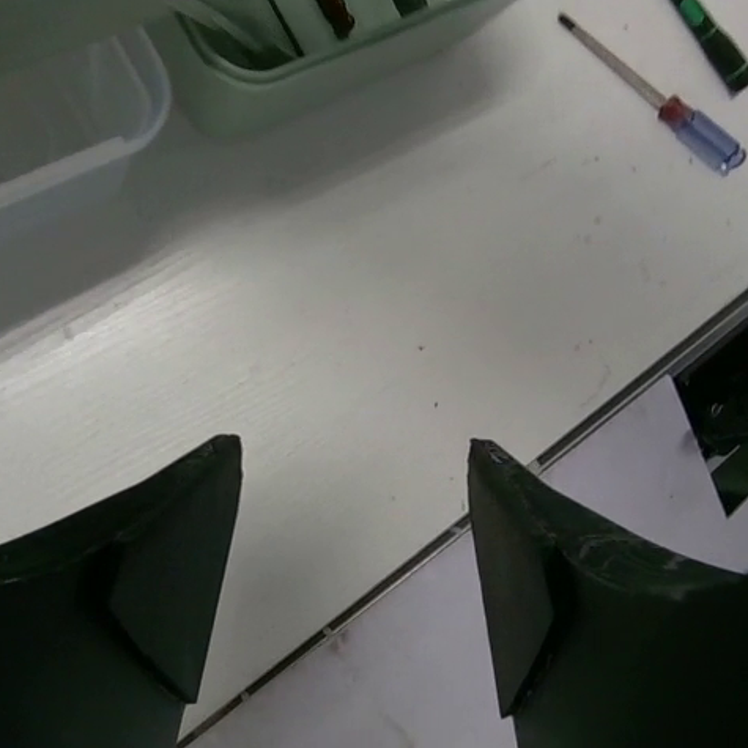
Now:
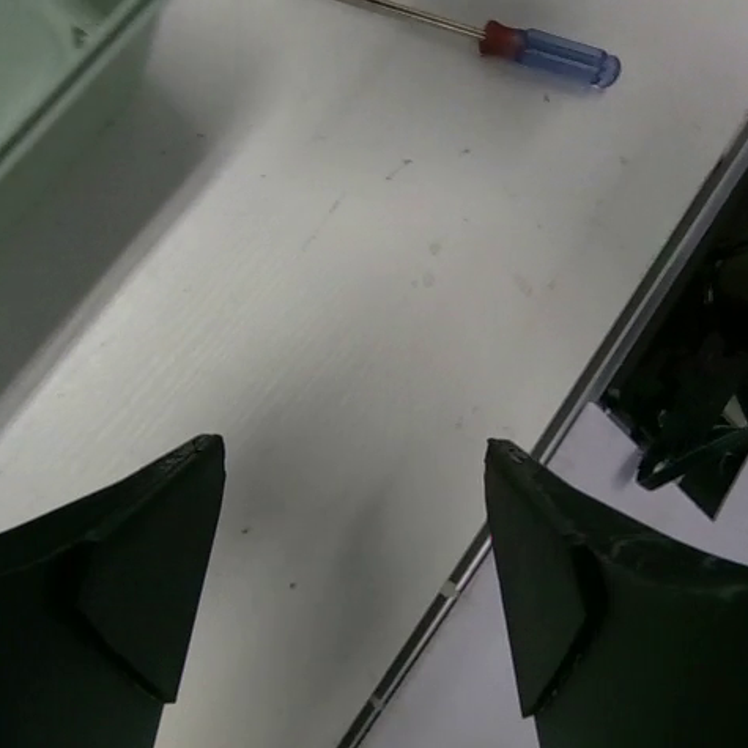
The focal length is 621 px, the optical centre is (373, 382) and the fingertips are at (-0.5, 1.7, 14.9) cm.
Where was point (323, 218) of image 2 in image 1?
[539, 167]
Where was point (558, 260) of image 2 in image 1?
[671, 267]
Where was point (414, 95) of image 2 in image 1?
[613, 121]
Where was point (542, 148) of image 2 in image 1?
[681, 190]
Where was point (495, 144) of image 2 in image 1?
[653, 173]
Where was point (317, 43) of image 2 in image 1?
[567, 63]
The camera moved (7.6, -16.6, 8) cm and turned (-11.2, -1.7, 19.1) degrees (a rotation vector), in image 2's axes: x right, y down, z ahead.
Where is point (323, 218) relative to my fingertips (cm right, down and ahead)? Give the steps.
Same point in image 1: (539, 167)
Lens distortion: small
With the camera's turn undone = (539, 167) rotated by (11.2, 1.7, -19.1) degrees = (467, -34)
Shift in y = -34 - 218 = -252 px
Pixels from centre = -34 - 382 = -416 px
Depth = (focal length * move down - pixels from centre * move ahead) / shift = (621 * (-16.6) - (-416) * 8) / (-252) = (-10308.6 - (-3328)) / (-252) = -6980.6 / (-252) = 27.7 cm
Right of the camera = (x - centre x) * depth / focal length = (323 - 373) * 27.7 / 621 = -2.2 cm
Down from the camera = (y - centre y) * depth / focal length = (218 - 382) * 27.7 / 621 = -7.3 cm
From the fingertips = (right, down, depth) - fingertips = (-2.2, -7.3, 27.7) - (-0.5, 1.7, 14.9) = (-1.7, -9.0, 12.8) cm
Would the fingertips close on that exact spot? no
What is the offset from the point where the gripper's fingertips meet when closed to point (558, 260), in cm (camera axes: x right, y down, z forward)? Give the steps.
Same point in image 1: (671, 267)
Lens distortion: small
With the camera's turn undone = (671, 267) rotated by (11.2, 1.7, -19.1) degrees = (637, 29)
Shift in y = 29 - 260 = -231 px
Pixels from centre = 29 - 382 = -353 px
Depth = (focal length * move down - pixels from centre * move ahead) / shift = (621 * (-16.6) - (-353) * 8) / (-231) = (-10308.6 - (-2824)) / (-231) = -7484.6 / (-231) = 32.4 cm
Right of the camera = (x - centre x) * depth / focal length = (558 - 373) * 32.4 / 621 = 9.7 cm
Down from the camera = (y - centre y) * depth / focal length = (260 - 382) * 32.4 / 621 = -6.4 cm
From the fingertips = (right, down, depth) - fingertips = (9.7, -6.4, 32.4) - (-0.5, 1.7, 14.9) = (10.2, -8.1, 17.5) cm
Would the fingertips close on that exact spot? no
